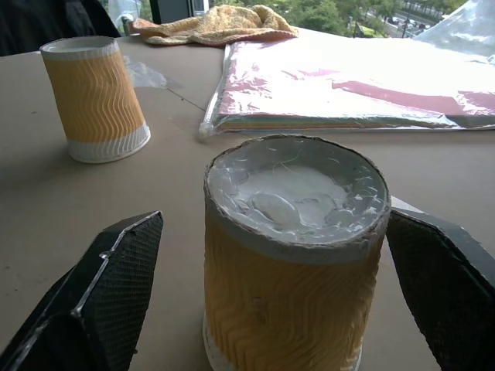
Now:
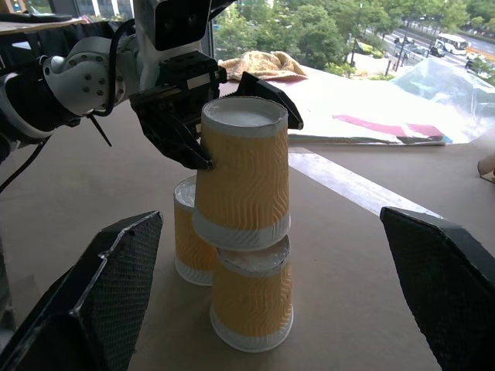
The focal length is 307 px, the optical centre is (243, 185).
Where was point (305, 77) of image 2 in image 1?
[293, 35]
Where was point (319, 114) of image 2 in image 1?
[311, 81]
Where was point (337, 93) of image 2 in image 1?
[340, 54]
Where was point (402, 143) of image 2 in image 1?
[458, 126]
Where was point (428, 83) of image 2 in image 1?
[482, 31]
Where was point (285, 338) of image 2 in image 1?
out of view
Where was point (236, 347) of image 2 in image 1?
out of view
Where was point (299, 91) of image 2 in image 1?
[284, 52]
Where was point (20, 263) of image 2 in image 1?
out of view
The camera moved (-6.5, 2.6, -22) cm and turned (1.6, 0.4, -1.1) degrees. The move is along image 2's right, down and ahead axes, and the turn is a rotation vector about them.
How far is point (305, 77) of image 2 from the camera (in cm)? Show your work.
Match in image 1: (293, 35)
Lens distortion: small
Corrected for the turn = (293, 35) rotated by (-1.6, -0.4, 1.1) degrees = (293, 47)
Disparity in y = 47 - 77 = -30 px
Pixels from centre = 47 - 185 = -138 px
Depth = (focal length × move down - pixels from centre × move ahead) / disparity = (307 × 2.6 - (-138) × (-22)) / (-30) = (798.2 - 3036) / (-30) = -2237.8 / (-30) = 74.6 cm
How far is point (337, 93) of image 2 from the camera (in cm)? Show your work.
Match in image 1: (340, 54)
Lens distortion: small
Corrected for the turn = (340, 54) rotated by (-1.6, -0.4, 1.1) degrees = (339, 66)
Disparity in y = 66 - 93 = -27 px
Pixels from centre = 66 - 185 = -119 px
Depth = (focal length × move down - pixels from centre × move ahead) / disparity = (307 × 2.6 - (-119) × (-22)) / (-27) = (798.2 - 2618) / (-27) = -1819.8 / (-27) = 67.4 cm
